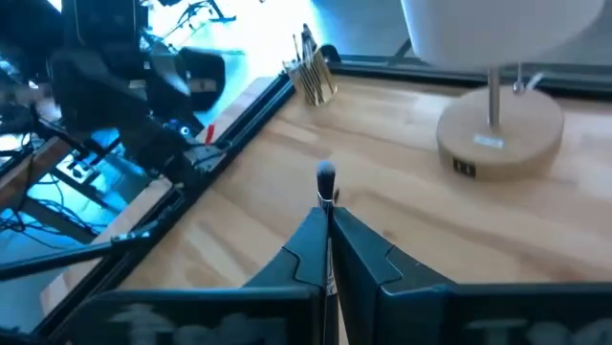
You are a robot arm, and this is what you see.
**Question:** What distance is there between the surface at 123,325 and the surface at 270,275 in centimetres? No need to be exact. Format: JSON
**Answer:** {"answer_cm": 3}

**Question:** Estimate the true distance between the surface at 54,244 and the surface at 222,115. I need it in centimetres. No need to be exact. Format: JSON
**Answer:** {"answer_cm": 130}

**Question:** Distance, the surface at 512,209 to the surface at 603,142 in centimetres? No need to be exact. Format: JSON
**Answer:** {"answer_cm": 13}

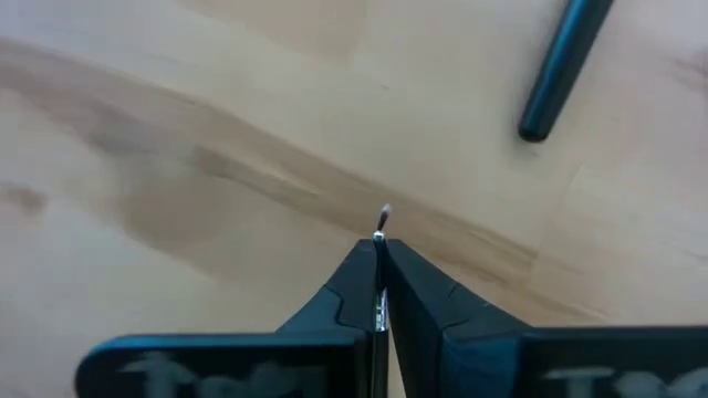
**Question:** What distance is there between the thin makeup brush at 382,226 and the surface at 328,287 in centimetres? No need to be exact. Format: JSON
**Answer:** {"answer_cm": 5}

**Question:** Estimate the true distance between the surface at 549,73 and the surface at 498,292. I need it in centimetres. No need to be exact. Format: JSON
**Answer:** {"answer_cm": 7}

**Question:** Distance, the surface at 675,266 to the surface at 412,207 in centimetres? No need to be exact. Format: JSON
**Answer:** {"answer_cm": 8}

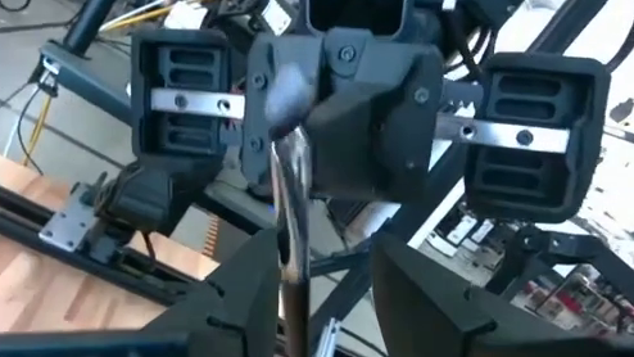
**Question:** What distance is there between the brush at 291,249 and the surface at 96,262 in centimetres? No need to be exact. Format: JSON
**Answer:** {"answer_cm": 58}

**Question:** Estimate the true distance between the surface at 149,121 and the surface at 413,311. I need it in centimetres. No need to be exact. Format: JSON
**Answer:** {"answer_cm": 15}

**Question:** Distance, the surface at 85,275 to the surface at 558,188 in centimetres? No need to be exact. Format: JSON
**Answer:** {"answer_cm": 59}

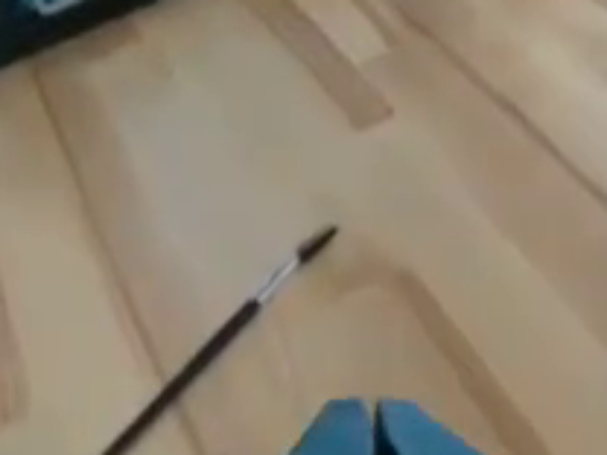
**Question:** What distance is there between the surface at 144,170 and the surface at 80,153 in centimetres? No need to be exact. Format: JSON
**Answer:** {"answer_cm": 5}

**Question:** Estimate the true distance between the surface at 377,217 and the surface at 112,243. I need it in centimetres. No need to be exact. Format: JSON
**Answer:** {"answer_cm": 14}

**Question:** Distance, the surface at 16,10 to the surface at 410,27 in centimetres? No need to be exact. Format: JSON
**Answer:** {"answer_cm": 25}

